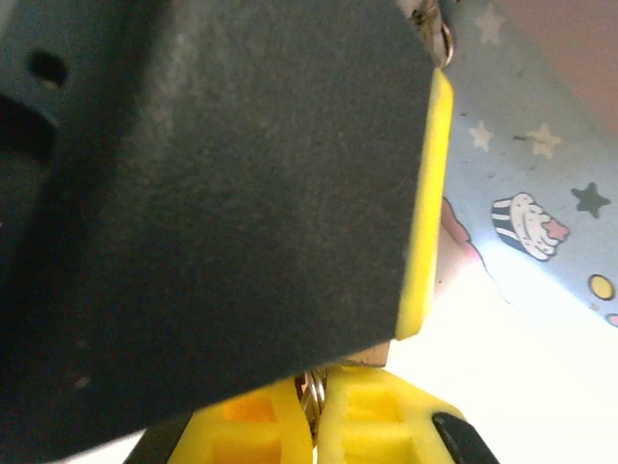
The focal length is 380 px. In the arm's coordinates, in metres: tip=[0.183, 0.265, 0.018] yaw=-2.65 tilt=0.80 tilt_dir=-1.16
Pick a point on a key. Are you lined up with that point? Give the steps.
Key: pixel (312, 380)
Spot straight below the gripper: (312, 367)
Error right in the picture ≈ -0.002 m
Error up in the picture ≈ -0.002 m
Picture right, in the arm's axes = (cos(yaw), sin(yaw)) = (cos(-2.65), sin(-2.65)) = (-0.882, -0.472)
Picture up, in the arm's axes = (-sin(yaw), cos(yaw)) = (0.472, -0.882)
Move = error right × picture right + error up × picture up = -0.002 × (-0.882, -0.472) + (-0.002) × (0.472, -0.882) = (0.001, 0.003) m
New position = tip + move = (0.183, 0.265) + (0.001, 0.003) = (0.184, 0.268) m
Distance to move = √(0.001² + 0.003²) = 0.003 m
Lined up (within 0.02 m)? 0.003 < 0.02, so yes
